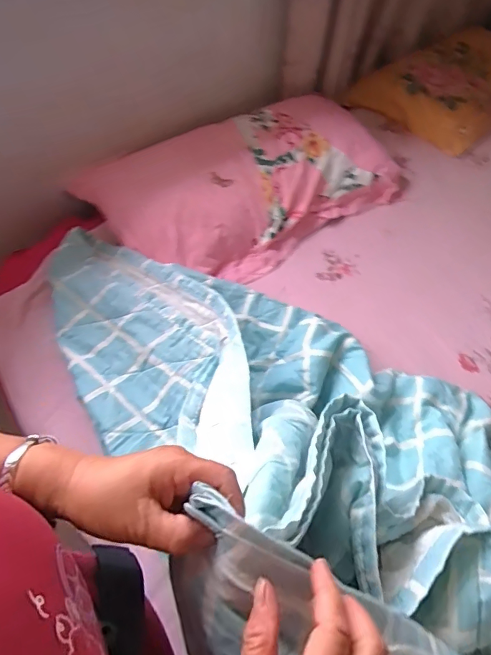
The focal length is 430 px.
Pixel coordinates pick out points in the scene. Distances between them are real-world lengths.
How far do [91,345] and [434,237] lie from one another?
75.7 centimetres

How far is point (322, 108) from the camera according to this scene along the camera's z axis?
3.477ft

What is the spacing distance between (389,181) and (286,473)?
2.592 ft

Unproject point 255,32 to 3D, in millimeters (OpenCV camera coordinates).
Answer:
(27, -841, 1137)

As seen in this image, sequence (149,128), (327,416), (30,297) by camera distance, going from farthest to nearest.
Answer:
(149,128) → (30,297) → (327,416)

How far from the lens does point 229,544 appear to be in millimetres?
309

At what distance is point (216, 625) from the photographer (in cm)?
32.6

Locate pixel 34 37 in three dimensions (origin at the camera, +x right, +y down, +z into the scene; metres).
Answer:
(-0.396, -0.548, 0.788)

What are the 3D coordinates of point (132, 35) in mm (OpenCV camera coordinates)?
(-271, -701, 985)

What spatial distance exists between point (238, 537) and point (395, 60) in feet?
4.551

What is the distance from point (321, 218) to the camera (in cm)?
95.5

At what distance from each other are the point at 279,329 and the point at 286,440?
0.329 metres

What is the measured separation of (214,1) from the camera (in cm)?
97.8

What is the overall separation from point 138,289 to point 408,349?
1.717 ft

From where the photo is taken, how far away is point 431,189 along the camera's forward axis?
102.1 centimetres

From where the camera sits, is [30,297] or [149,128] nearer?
[30,297]

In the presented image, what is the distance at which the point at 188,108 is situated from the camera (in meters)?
1.363

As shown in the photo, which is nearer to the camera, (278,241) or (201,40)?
(278,241)

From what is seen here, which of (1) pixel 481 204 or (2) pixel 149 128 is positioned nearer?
(1) pixel 481 204

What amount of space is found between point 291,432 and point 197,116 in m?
1.229

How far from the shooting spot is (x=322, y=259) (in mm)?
917

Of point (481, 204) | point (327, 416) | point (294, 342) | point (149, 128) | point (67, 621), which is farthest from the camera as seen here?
point (149, 128)

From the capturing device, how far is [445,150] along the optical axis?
109.1 centimetres
